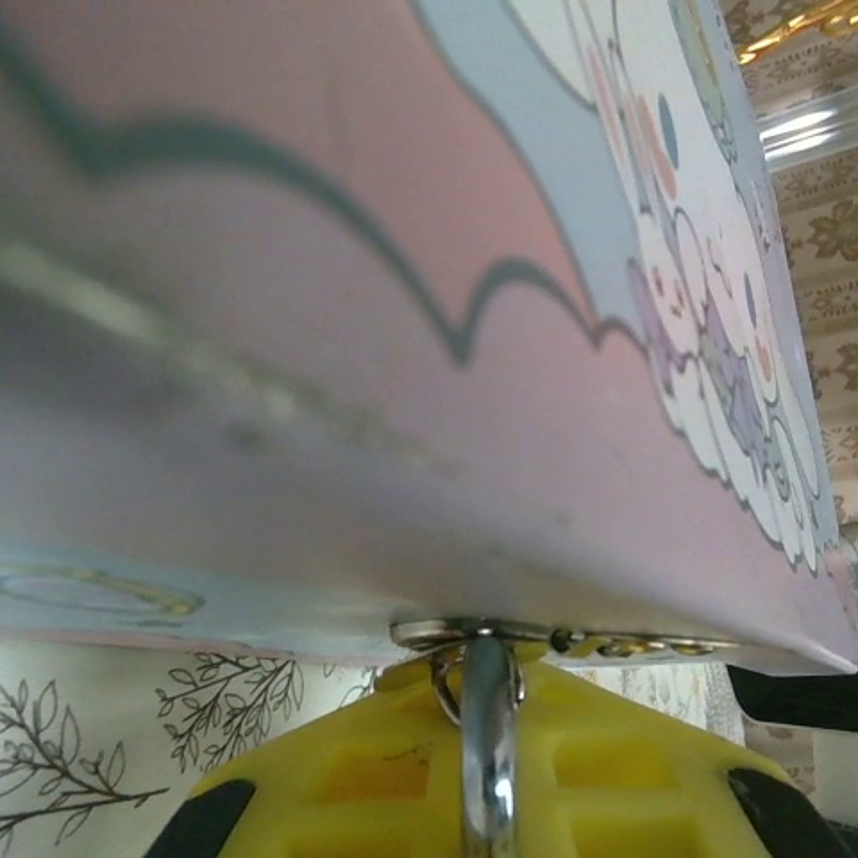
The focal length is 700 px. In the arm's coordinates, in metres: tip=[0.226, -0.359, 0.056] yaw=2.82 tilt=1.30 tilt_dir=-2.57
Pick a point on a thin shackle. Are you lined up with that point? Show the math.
Thin shackle: pixel (483, 805)
Spot straight below the gripper: (252, 692)
Offset right in the image: about -0.031 m, after correcting for the viewing angle (in raw pixels, the point is right of the landing spot)
Offset up in the image: about -0.010 m
Image right, in the arm's axes = (cos(yaw), sin(yaw)) = (cos(2.82), sin(2.82)) = (-0.949, 0.316)
Image up, in the arm's axes = (-sin(yaw), cos(yaw)) = (-0.316, -0.949)
Move = offset right * image right + offset up * image up = -0.031 * (-0.949, 0.316) + (-0.010) * (-0.316, -0.949) = (0.033, 0.000) m
Goal = tip + move = (0.226, -0.359) + (0.033, 0.000) = (0.259, -0.359) m
Length of the move = sqrt(0.033^2 + 0.000^2) = 0.033 m
Lined up (within 0.02 m)? 0.033 >= 0.02, so no
